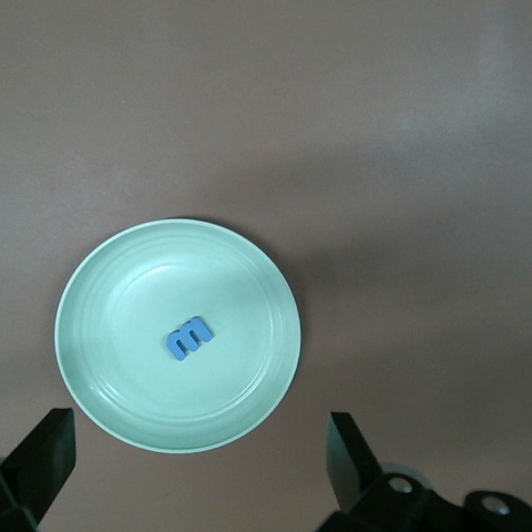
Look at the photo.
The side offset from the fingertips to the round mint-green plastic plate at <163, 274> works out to 4.5 centimeters to the left.
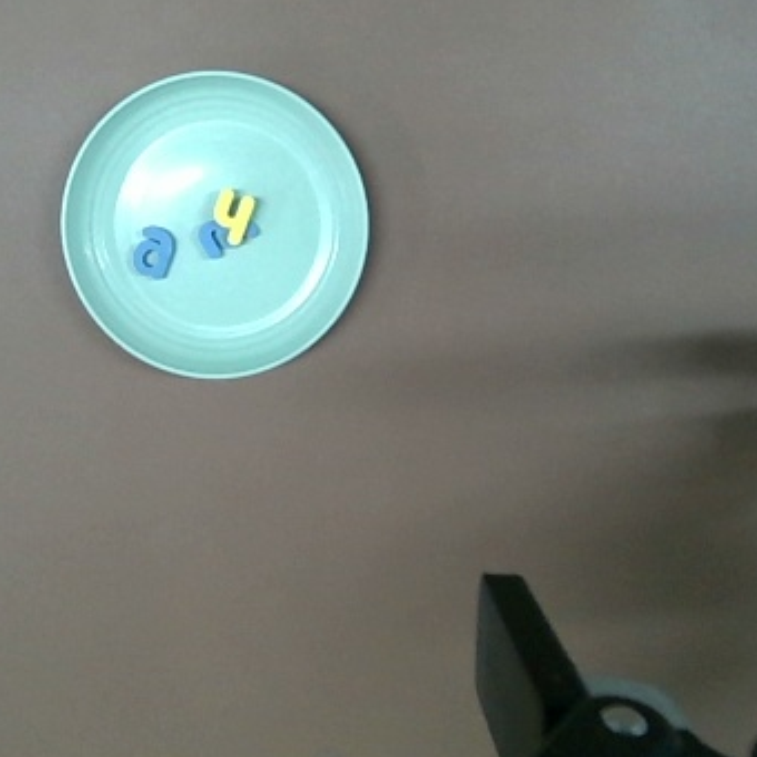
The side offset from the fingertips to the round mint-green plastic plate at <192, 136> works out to 4.9 centimeters to the left.
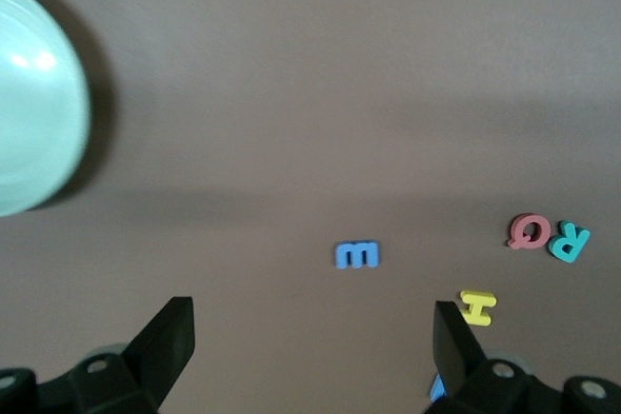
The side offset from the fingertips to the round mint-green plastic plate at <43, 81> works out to 23.1 centimeters to the left.
